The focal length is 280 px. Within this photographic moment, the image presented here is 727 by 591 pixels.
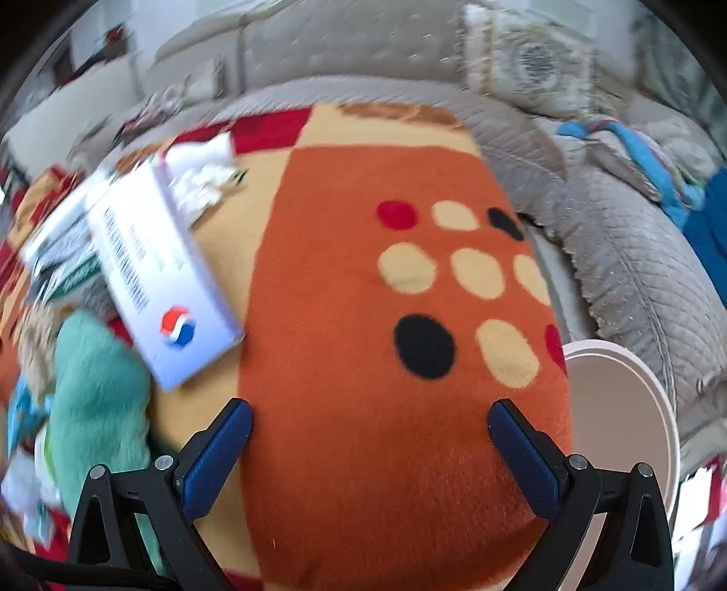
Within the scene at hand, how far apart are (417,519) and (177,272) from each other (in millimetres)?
140

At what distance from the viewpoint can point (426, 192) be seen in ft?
0.615

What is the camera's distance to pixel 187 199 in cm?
16.6

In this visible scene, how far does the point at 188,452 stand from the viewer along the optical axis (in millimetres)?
68

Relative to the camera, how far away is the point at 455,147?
238mm

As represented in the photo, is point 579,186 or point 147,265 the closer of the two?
point 147,265

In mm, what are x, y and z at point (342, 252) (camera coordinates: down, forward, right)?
(-40, 156, -13)

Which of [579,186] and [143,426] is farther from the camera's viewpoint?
[579,186]

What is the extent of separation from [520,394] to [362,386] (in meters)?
0.072

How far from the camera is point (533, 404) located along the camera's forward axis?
0.108m

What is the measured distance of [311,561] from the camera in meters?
0.077

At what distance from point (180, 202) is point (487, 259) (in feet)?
0.713

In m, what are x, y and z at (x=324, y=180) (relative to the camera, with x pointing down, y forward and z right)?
(-0.112, 0.199, -0.033)

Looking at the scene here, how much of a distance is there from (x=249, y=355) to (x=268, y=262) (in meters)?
0.059

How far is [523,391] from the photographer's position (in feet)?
0.367

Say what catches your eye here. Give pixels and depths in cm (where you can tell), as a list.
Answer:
- green plush cloth [98,396]
- red-blue logo [178,327]: 10.0 cm
- round white bin [623,432]

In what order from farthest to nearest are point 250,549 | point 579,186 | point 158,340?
point 579,186, point 158,340, point 250,549

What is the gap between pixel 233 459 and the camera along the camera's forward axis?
0.287 ft
